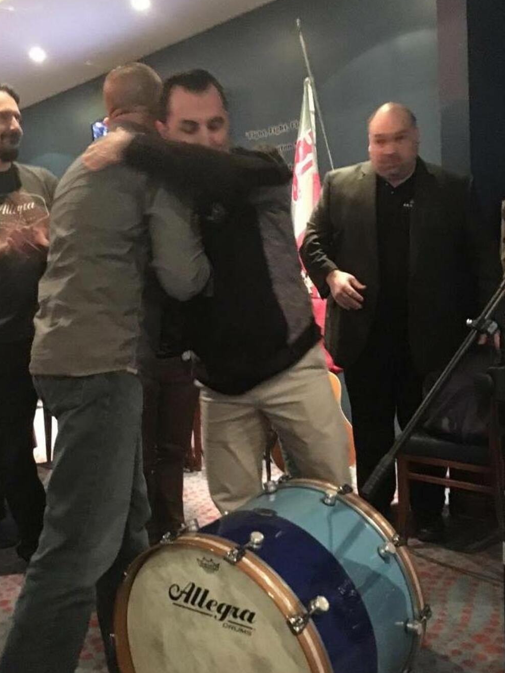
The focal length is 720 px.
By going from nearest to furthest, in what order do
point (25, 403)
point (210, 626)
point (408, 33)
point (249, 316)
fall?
point (210, 626) < point (249, 316) < point (25, 403) < point (408, 33)

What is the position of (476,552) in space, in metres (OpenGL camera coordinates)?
(0.78, -0.75, -2.48)

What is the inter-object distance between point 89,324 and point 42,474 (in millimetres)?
2550

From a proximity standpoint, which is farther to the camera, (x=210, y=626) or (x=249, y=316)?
(x=249, y=316)

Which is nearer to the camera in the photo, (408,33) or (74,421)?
(74,421)

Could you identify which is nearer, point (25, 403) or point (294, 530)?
point (294, 530)

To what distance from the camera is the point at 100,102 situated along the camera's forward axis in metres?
5.26

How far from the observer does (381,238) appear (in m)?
2.47

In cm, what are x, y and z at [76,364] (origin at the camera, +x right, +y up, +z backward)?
(-32, -5, -130)

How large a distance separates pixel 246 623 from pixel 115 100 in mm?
1053

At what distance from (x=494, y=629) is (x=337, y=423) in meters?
0.84

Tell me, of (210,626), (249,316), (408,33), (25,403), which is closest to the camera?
(210,626)

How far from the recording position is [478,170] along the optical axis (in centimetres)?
280

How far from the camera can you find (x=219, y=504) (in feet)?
5.55

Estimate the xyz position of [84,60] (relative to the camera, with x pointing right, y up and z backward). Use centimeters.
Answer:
(-113, 185, -484)

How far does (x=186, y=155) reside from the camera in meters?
1.29

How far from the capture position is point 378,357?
2.51 meters

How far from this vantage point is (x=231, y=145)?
157cm

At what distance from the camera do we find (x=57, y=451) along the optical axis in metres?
1.32

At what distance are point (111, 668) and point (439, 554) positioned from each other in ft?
4.17

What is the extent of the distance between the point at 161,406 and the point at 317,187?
5.74 feet

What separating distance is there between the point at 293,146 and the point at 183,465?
2.07 meters

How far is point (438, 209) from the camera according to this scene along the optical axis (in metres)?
2.39
